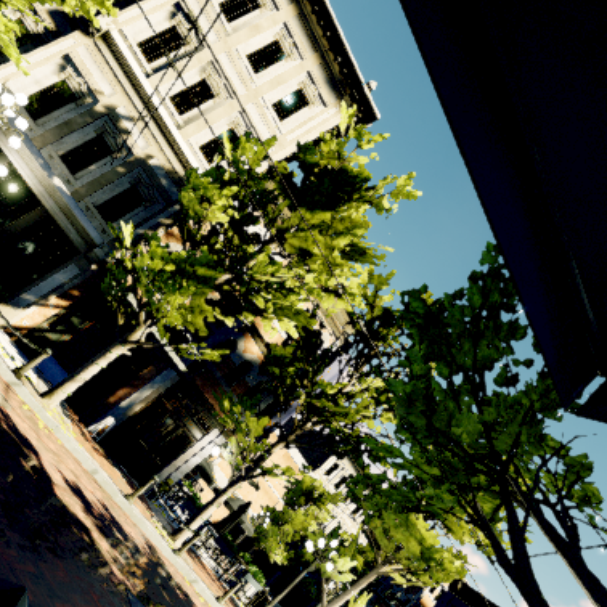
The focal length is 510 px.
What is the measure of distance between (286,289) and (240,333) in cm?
595

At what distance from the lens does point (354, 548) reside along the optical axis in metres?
16.9

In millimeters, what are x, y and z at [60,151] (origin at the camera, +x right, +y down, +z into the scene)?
(-6846, -4172, 15248)

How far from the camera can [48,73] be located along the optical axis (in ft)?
49.7

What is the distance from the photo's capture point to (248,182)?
1253 centimetres

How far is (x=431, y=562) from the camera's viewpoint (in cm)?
1492

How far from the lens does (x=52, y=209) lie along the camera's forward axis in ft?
49.1

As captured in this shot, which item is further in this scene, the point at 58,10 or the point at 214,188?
the point at 58,10

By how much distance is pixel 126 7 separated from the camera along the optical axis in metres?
16.3

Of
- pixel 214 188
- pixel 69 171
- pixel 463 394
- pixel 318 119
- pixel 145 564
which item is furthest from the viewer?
pixel 318 119

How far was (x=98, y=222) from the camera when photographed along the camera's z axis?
51.6ft

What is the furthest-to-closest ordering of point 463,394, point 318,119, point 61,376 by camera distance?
1. point 61,376
2. point 318,119
3. point 463,394

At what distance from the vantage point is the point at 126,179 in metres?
16.1

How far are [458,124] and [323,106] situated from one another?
18196mm

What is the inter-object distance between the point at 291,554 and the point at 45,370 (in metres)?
22.5

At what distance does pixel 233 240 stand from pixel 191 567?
30.0 feet

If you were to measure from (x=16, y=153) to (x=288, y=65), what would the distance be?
9.07m

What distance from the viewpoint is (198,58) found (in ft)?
55.1

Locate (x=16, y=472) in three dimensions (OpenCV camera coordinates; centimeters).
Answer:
(-375, 225, 659)

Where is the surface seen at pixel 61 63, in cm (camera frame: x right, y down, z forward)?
(-669, -655, 1530)

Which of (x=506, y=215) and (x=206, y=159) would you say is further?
(x=206, y=159)

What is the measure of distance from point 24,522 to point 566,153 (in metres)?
6.14

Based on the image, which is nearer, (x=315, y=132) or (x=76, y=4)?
(x=76, y=4)
